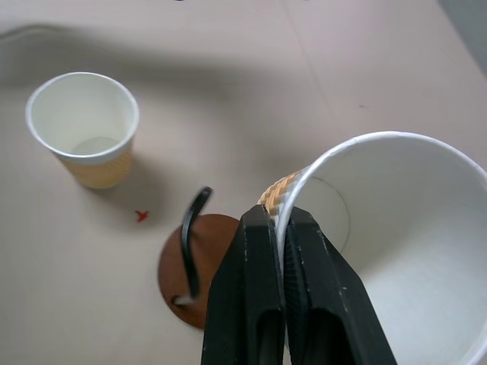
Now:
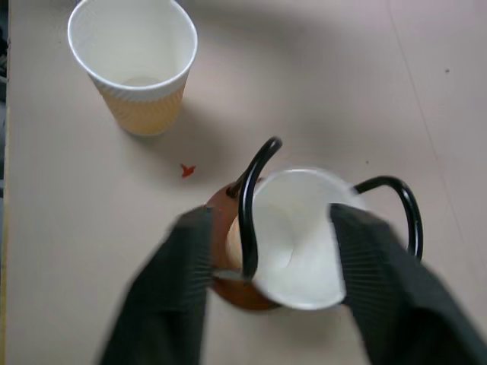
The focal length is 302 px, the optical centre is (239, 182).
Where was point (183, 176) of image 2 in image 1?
[139, 220]
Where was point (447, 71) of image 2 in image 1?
[361, 106]
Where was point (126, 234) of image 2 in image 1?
[90, 278]
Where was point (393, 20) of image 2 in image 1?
[312, 68]
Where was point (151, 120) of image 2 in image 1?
[105, 176]
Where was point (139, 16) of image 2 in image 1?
[88, 93]
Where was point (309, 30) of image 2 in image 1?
[240, 83]
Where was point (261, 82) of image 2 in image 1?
[202, 131]
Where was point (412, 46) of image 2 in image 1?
[329, 87]
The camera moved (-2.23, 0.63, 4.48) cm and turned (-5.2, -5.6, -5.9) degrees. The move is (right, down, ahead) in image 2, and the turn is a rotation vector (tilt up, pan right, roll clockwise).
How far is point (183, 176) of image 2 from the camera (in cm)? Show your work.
In image 1: (139, 220)
Lens distortion: small
With the camera's turn undone = (139, 220) rotated by (5.2, 5.6, 5.9) degrees = (169, 183)
Disparity in x = 169 - 183 = -14 px
Pixels from centre = 169 - 239 = -70 px
Depth = (focal length * move right - pixels from centre * move ahead) / disparity = (302 * (-2.23) - (-70) * 4.48) / (-14) = (-673.46 - (-313.6)) / (-14) = -359.86 / (-14) = 25.7 cm
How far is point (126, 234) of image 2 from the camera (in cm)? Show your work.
In image 1: (90, 278)
Lens distortion: small
With the camera's turn undone = (90, 278) rotated by (5.2, 5.6, 5.9) degrees = (121, 232)
Disparity in x = 121 - 126 = -5 px, too small to triangulate
Depth: about 23.0 cm
